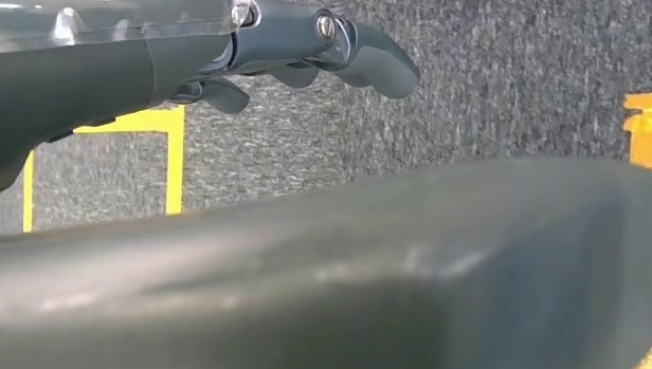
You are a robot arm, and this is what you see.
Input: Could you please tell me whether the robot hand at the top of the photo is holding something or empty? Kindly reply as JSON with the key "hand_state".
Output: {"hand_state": "empty"}
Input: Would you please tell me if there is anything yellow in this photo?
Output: Yes, there is.
Input: What depth does the camera see the surface at (428, 130) at, in inches? Digits only.
Output: 14.8
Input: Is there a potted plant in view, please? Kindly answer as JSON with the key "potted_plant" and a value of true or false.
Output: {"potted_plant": false}
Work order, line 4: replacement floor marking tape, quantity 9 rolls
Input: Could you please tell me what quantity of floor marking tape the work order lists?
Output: 9 rolls
